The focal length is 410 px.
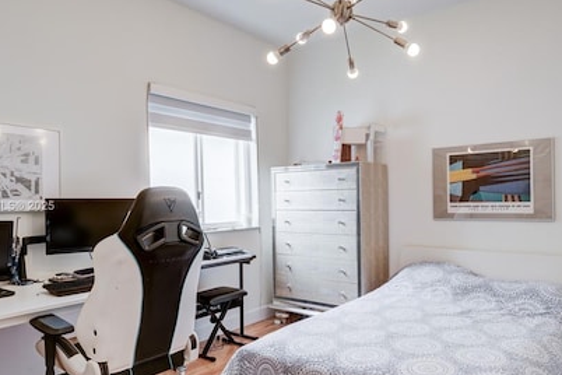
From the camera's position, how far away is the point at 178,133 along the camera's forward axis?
371 centimetres

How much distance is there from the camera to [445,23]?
3508 mm

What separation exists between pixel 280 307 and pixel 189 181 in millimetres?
1471

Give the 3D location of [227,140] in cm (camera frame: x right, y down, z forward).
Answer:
(-50, -45, 413)

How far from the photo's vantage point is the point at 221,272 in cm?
389

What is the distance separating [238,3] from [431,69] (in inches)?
68.2

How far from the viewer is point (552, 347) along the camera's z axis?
75.5 inches

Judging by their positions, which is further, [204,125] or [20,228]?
[204,125]

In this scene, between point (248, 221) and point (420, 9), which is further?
point (248, 221)

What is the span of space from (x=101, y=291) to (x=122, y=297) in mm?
84

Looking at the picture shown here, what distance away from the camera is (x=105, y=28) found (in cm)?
318

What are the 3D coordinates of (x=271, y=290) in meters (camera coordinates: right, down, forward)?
(-0.08, 1.10, 4.37)

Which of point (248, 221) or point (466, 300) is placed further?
point (248, 221)

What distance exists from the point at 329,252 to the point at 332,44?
83.4 inches

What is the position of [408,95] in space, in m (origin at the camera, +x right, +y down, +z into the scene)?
(1.18, -0.83, 3.71)

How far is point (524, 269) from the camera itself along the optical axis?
116 inches

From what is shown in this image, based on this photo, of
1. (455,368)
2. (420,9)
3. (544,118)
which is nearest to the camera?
(455,368)

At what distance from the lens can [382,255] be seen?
12.1ft

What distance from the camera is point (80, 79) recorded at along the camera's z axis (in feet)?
9.93

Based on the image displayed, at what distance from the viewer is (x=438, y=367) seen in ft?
5.62

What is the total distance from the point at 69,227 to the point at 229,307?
1.41 meters

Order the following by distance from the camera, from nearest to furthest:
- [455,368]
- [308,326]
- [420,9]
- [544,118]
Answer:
[455,368] → [308,326] → [544,118] → [420,9]

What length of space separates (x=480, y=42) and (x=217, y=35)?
90.8 inches
